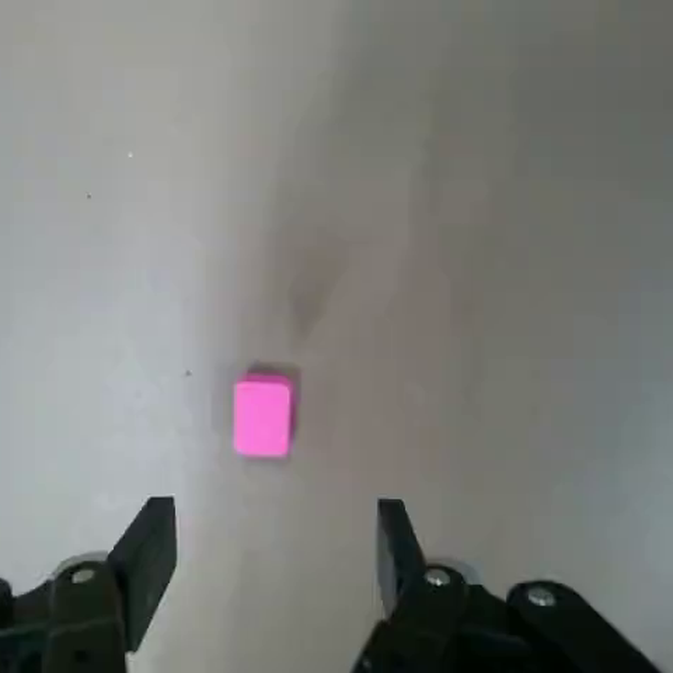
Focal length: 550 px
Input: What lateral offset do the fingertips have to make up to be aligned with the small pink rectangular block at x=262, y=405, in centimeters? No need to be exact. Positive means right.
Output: -1
